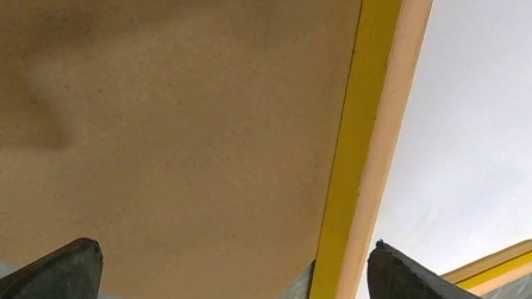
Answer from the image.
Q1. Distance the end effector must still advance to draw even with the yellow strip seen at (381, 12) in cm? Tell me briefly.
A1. 8.4 cm more.

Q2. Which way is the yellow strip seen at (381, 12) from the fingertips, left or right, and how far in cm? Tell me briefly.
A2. 5.1 cm to the right, more or less.

